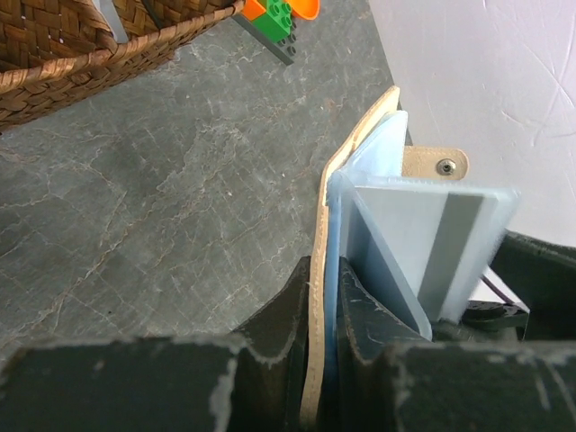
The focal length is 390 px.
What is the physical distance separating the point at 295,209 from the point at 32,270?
21.3cm

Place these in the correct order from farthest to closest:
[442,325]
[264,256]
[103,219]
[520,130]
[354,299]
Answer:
[520,130], [264,256], [103,219], [442,325], [354,299]

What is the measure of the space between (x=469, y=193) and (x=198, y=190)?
0.192m

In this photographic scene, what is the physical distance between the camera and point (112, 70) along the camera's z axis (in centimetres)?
17.2

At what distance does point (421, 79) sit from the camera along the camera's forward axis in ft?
2.131

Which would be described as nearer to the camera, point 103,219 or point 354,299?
point 354,299

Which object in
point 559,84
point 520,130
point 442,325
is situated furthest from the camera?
point 520,130

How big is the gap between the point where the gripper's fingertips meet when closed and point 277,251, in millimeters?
185

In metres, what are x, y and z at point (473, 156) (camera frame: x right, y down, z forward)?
(0.326, -0.105, 0.651)

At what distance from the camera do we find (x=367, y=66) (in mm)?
569

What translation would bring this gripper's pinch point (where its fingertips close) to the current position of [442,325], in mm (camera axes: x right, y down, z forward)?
(53, 29, 15)

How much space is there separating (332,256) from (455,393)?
84 mm

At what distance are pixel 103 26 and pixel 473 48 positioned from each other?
604mm

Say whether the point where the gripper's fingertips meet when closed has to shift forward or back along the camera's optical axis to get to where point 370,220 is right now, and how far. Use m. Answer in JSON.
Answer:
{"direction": "back", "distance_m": 0.021}

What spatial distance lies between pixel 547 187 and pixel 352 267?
0.631 m

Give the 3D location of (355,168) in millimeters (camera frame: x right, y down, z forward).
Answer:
(24, -17, 135)

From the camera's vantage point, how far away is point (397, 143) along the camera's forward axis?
0.161 metres

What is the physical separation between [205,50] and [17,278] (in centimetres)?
20.6

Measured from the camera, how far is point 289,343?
7.2cm

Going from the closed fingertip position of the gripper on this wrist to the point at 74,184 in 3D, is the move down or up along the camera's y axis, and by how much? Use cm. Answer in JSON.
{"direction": "up", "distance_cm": 3.6}

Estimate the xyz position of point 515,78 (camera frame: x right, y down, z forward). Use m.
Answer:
(0.359, -0.218, 0.578)

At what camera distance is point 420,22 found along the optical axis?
62.0 centimetres

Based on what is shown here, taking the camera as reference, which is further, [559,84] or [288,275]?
[559,84]

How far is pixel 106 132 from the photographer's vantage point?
0.235 metres

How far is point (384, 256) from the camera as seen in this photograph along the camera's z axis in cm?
12.3

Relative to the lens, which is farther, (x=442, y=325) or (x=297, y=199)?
(x=297, y=199)

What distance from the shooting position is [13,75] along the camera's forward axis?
0.426ft
